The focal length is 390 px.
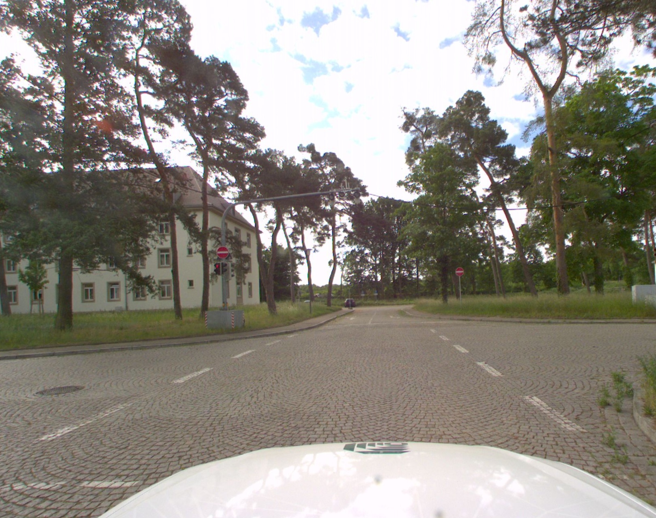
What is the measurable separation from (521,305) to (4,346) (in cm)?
2450

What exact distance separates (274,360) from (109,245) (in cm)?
1075

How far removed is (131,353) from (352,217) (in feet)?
122

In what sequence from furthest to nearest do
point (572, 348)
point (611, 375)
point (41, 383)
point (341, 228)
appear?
point (341, 228), point (572, 348), point (41, 383), point (611, 375)

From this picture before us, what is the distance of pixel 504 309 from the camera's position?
23026 millimetres

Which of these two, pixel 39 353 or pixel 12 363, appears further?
pixel 39 353

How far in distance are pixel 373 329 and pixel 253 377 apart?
1109cm

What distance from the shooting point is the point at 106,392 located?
293 inches

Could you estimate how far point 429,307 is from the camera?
34625 mm

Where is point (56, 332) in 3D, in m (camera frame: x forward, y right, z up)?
(19.50, -12.37, -3.45)

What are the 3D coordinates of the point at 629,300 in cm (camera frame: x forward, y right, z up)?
(1847, 1551, -204)

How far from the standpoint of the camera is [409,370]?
7651 millimetres

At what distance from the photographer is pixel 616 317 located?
1792 cm

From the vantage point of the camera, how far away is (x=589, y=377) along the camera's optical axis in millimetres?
6316

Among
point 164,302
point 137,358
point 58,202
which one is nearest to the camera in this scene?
point 137,358

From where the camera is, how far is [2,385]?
8.77 m

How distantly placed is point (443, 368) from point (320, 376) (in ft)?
8.28

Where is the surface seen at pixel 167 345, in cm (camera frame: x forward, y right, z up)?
(1561, -603, -334)

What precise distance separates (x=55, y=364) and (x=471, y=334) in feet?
42.8

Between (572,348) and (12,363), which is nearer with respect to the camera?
(572,348)

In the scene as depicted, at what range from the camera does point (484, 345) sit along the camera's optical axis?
1081 centimetres

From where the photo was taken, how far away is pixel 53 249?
593 inches

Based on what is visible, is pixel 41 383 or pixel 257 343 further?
pixel 257 343
